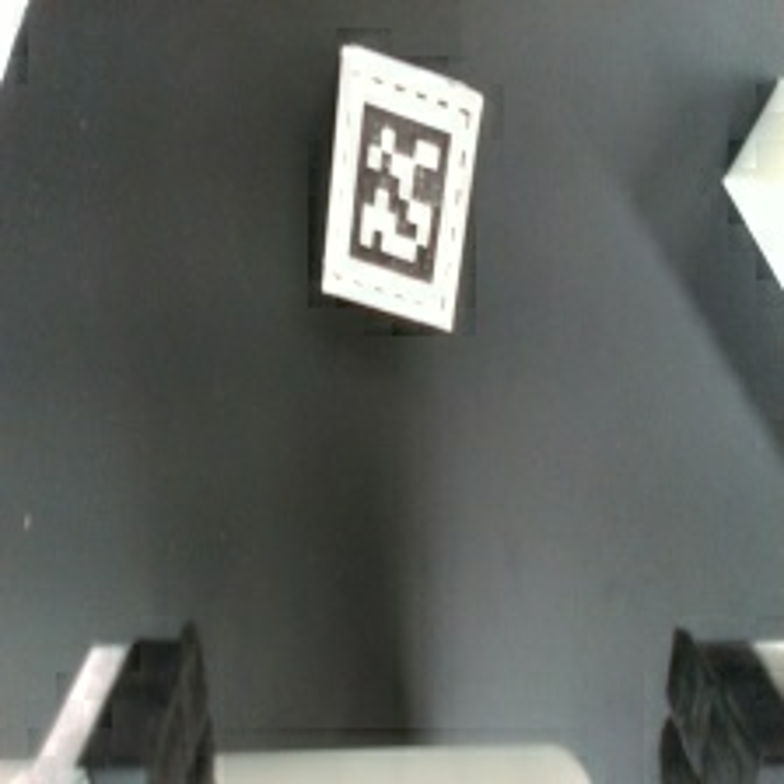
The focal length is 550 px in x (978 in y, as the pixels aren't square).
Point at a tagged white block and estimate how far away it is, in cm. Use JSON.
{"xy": [404, 155], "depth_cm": 12.3}
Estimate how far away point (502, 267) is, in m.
0.158
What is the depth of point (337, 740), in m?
0.185
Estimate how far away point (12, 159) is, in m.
0.150
